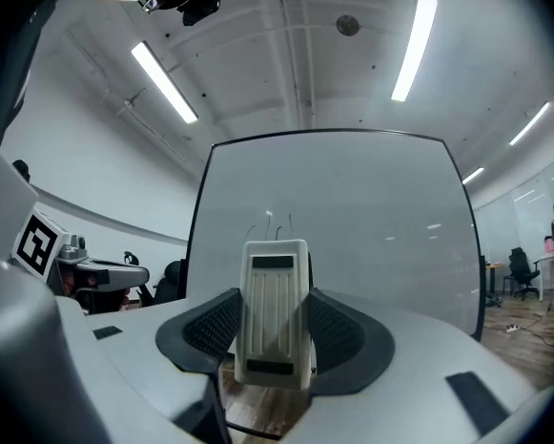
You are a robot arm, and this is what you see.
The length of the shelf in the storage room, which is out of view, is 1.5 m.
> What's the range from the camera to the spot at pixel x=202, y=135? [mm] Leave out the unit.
2410
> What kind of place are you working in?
I'm in an indoor room with white walls, strip lights on the ceiling and a wood-look floor.
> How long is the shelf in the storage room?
The shelf in the storage room is 1.5 m long.
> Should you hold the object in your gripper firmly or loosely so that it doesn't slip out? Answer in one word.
Firmly
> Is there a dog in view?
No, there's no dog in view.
